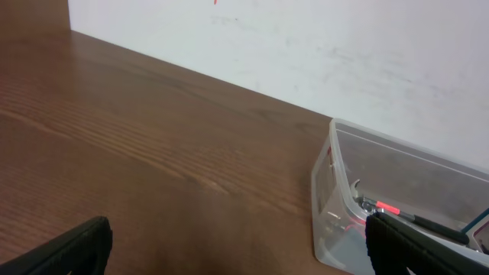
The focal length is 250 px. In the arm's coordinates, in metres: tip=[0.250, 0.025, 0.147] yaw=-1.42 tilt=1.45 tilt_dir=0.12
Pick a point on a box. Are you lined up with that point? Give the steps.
Box: at (435, 187)
Spot straight below the gripper: below the image
Gap right in the image ≈ 0.349 m
Gap up in the image ≈ 0.227 m
Image right, in the arm's axes = (cos(yaw), sin(yaw)) = (cos(-1.42), sin(-1.42)) = (0.150, -0.989)
Image up, in the arm's axes = (-sin(yaw), cos(yaw)) = (0.989, 0.150)
Move = gap right · image right + gap up · image up = 0.349 · (0.150, -0.989) + 0.227 · (0.989, 0.150) = (0.277, -0.311) m
Goal = tip + move = (0.250, 0.025) + (0.277, -0.311) = (0.527, -0.286) m
Distance to move = √(0.277² + (-0.311)²) = 0.416 m
Lined up (within 0.02 m)? 0.416 ≥ 0.02, so no
